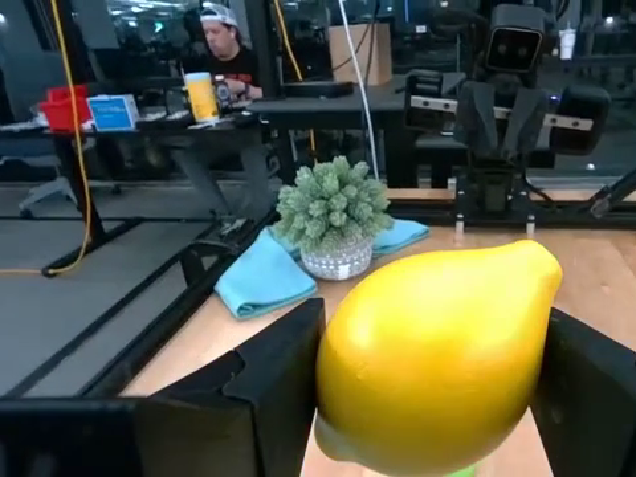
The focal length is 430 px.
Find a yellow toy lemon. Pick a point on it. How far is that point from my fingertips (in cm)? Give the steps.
Where the fingertips would meet: at (422, 317), depth ≈ 11.0 cm
Yellow toy lemon: at (433, 342), depth ≈ 7.3 cm
Forward = object depth - fingertip depth = 7.3 - 11.0 = -3.7 cm
Right of the fingertips ≈ -0.1 cm
Down from the fingertips ≈ -0.2 cm
Distance = sqrt(forward^2 + right^2 + down^2) = sqrt((-3.7)^2 + (-0.1)^2 + (-0.2)^2) = 3.7 cm
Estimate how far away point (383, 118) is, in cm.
95.6
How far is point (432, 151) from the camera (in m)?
0.954
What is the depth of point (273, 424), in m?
0.067
